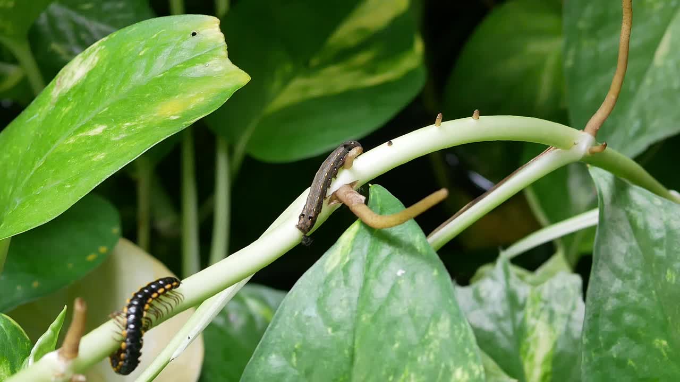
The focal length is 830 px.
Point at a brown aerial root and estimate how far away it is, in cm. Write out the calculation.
Location: (385, 219)
Endpoints: (333, 193), (443, 199)
Apparent size = sqrt((443 - 333)**2 + (199 - 193)**2) = 110 px
True size ~ 2.6 cm
Distance from the camera = focal length * true size / apparent size = 830 * 2.6 / 110 = 19.6 cm
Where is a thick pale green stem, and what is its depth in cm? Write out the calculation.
Location: (512, 188)
Endpoints: (430, 242), (591, 136)
Apparent size = sqrt((591 - 430)**2 + (242 - 136)**2) = 193 px
True size ~ 5.4 cm
Distance from the camera = focal length * true size / apparent size = 830 * 5.4 / 193 = 23.2 cm
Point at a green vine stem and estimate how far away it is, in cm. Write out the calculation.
Location: (289, 215)
Endpoints: (13, 377), (575, 130)
Apparent size = sqrt((575 - 13)**2 + (377 - 130)**2) = 614 px
True size ~ 15.6 cm
Distance from the camera = focal length * true size / apparent size = 830 * 15.6 / 614 = 21.1 cm
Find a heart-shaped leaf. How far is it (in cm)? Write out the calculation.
Location: (370, 313)
Endpoints: (257, 346), (453, 293)
Apparent size = sqrt((453 - 257)**2 + (346 - 293)**2) = 203 px
True size ~ 5.1 cm
Distance from the camera = focal length * true size / apparent size = 830 * 5.1 / 203 = 20.9 cm
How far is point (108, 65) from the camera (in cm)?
23.6
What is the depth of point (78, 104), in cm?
23.5
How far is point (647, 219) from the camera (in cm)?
24.3
